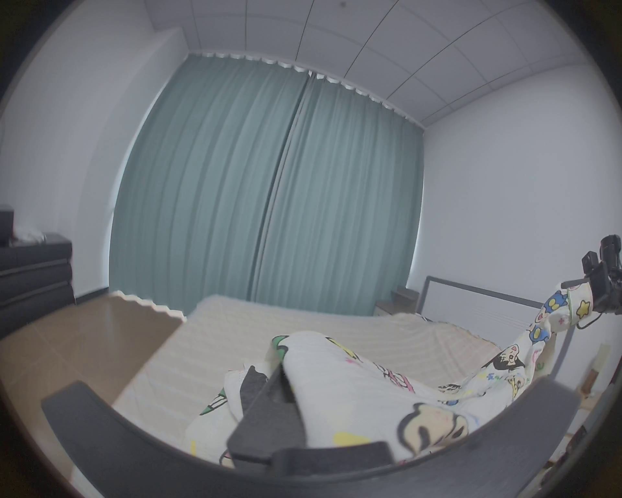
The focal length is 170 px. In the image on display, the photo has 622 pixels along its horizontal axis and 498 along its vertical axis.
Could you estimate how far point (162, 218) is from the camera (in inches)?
47.00

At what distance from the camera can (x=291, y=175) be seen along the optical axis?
4.721 feet

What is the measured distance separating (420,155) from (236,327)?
8.854ft

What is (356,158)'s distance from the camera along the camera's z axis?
1.581 m

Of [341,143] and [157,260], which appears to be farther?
[341,143]

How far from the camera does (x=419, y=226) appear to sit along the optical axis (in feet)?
6.053

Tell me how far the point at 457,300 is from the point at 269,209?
1.878 meters

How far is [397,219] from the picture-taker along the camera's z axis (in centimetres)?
175.1

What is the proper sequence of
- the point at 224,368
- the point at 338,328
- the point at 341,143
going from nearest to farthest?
the point at 224,368
the point at 338,328
the point at 341,143

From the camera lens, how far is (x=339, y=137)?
5.000 ft

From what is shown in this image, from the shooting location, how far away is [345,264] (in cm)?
160.9

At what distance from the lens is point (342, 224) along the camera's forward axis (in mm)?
1582

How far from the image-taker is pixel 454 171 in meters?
1.377

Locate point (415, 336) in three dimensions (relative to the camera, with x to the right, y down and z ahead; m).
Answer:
(0.768, 0.634, 1.013)

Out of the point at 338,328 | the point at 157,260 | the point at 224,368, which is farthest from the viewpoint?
the point at 157,260

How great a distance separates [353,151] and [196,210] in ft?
5.316

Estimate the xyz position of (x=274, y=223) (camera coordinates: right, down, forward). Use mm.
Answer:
(-310, -217, 1424)

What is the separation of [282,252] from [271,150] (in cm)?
93.5

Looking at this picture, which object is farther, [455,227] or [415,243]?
[415,243]

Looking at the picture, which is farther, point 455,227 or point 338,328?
point 455,227

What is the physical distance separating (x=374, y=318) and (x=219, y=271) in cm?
141.8

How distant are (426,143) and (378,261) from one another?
1823 millimetres

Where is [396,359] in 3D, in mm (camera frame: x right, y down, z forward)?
(469, 603, 755)
